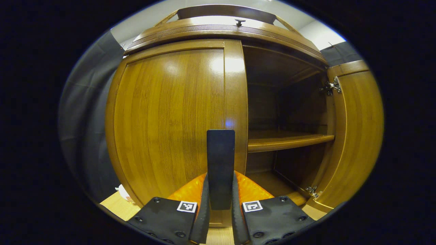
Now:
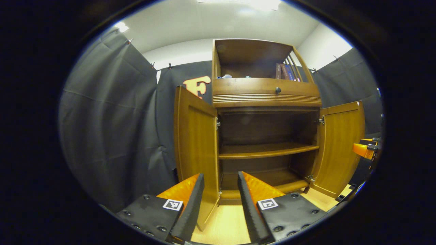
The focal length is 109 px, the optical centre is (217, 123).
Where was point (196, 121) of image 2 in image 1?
moved
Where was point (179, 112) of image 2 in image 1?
moved
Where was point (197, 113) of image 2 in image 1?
moved
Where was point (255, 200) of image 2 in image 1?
on the gripper
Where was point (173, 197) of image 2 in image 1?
on the gripper
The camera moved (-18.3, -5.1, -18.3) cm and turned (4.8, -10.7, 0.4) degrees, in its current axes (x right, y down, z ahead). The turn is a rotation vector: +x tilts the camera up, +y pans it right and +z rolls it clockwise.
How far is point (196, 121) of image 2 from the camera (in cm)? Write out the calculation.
Same point in image 1: it moved, so can't triangulate
Depth ≈ 10.9 cm
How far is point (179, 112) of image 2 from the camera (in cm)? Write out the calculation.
Same point in image 1: it moved, so can't triangulate
Depth ≈ 7.7 cm
